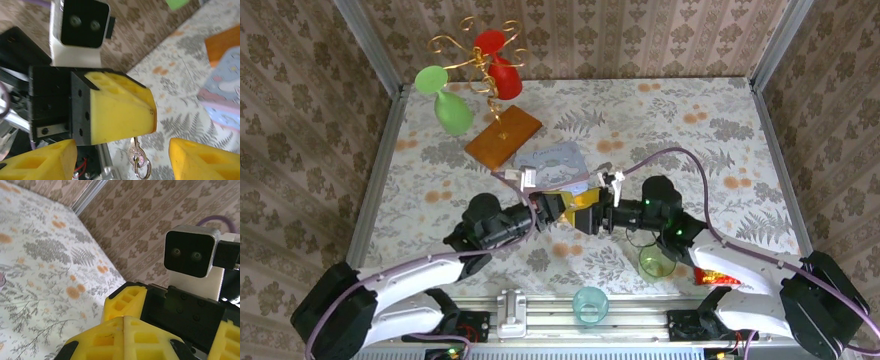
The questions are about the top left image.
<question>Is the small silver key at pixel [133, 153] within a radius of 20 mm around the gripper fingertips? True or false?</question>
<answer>True.</answer>
